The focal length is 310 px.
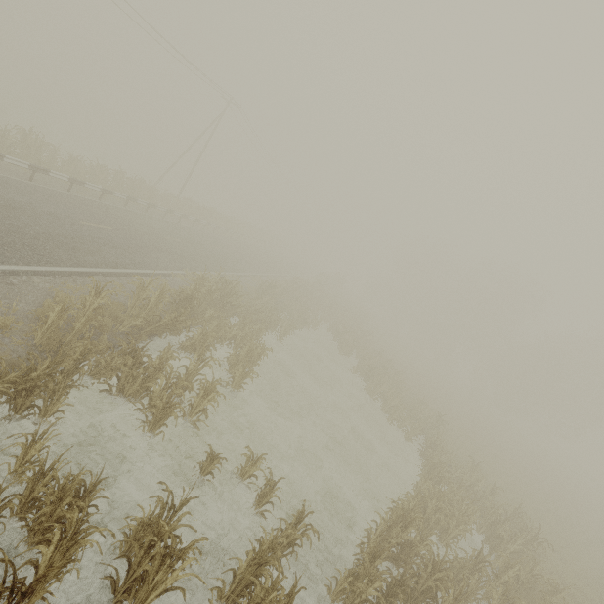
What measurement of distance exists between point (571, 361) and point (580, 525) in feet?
87.6

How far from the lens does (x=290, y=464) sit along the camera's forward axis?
35.6 ft

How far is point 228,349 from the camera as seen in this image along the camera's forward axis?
15128 mm

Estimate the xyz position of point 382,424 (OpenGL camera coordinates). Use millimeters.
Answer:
(4817, -7346, -18640)

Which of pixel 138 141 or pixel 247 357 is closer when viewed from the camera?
pixel 247 357

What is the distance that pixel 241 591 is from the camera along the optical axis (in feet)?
18.7

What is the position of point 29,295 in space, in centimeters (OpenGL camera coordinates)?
(-779, 18, -890)

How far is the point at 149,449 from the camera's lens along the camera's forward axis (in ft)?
26.2

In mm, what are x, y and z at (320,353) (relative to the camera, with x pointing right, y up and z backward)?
(1327, -3795, -23008)

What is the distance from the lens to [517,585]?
35.2 ft

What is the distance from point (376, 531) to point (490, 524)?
756 cm

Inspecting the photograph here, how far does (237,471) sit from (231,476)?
2.21ft

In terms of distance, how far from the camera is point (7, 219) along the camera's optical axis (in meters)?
11.0

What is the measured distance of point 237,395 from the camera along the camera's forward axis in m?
11.7

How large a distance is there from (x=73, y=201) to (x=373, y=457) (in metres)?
19.8

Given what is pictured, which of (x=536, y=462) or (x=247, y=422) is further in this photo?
(x=536, y=462)

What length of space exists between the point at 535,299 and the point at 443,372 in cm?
1620

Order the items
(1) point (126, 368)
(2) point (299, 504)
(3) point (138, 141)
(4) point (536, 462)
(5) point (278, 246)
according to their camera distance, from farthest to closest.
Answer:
(3) point (138, 141) > (5) point (278, 246) > (4) point (536, 462) > (2) point (299, 504) > (1) point (126, 368)

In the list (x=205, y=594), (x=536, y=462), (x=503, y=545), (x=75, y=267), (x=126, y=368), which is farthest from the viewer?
(x=536, y=462)

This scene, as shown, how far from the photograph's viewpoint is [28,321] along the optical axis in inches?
319

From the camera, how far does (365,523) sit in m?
10.4

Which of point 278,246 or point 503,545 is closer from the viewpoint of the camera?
point 503,545
